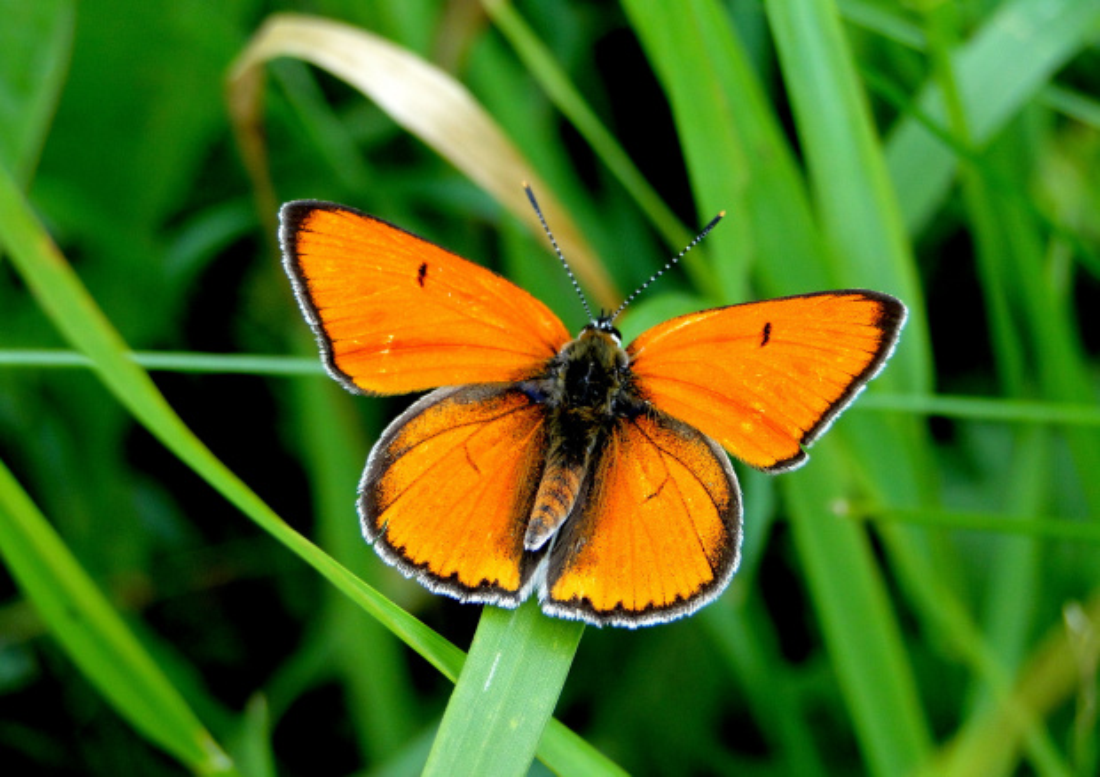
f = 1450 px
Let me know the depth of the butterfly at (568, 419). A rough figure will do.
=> approx. 9 centimeters
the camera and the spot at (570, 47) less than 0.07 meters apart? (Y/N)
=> N
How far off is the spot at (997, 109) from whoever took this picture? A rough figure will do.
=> approx. 10 centimeters
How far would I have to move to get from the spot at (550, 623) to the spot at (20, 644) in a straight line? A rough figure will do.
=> approx. 5 centimeters
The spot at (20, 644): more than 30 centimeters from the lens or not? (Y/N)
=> N
